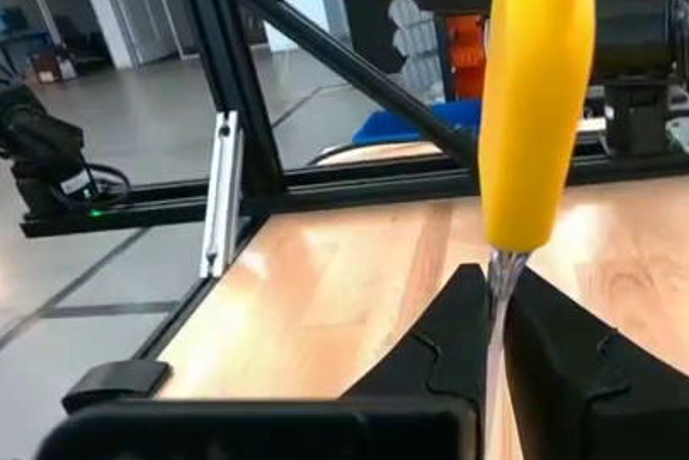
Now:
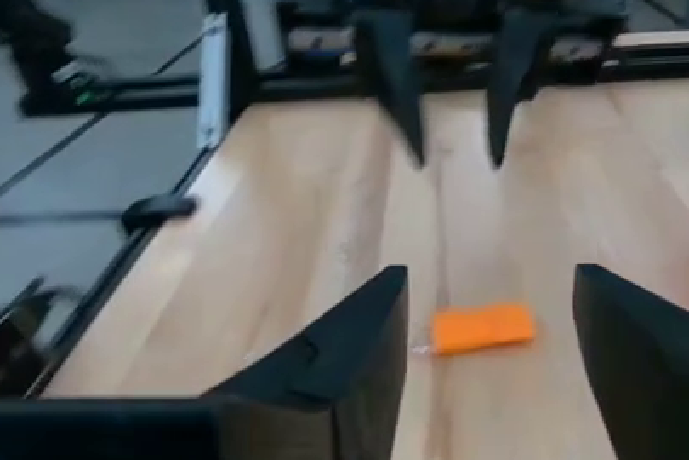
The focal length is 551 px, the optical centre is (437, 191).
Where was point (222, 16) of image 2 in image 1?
[232, 114]
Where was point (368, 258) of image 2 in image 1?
out of view
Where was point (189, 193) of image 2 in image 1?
[164, 355]
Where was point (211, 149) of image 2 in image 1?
[213, 279]
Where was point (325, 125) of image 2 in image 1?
[357, 243]
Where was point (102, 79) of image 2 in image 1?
[116, 188]
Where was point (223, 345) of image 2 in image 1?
out of view
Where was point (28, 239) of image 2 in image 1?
[97, 332]
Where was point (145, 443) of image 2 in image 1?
on the gripper
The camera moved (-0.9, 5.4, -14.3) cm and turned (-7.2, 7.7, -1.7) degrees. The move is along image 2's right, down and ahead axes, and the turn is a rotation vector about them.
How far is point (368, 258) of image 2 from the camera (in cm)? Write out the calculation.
In image 1: out of view, so can't triangulate
Depth by eye ≈ 39.4 cm
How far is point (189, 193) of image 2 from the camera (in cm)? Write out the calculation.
In image 1: (164, 355)
Lens distortion: small
With the camera's turn undone = (164, 355) rotated by (7.2, -7.7, 1.7) degrees = (70, 282)
Disparity in x = 70 - 189 = -119 px
Pixels from centre = 70 - 437 = -367 px
Depth = (focal length * move right - pixels from centre * move ahead) / disparity = (551 * (-0.9) - (-367) * (-14.3)) / (-119) = (-495.9 - 5248.1) / (-119) = -5744 / (-119) = 48.3 cm
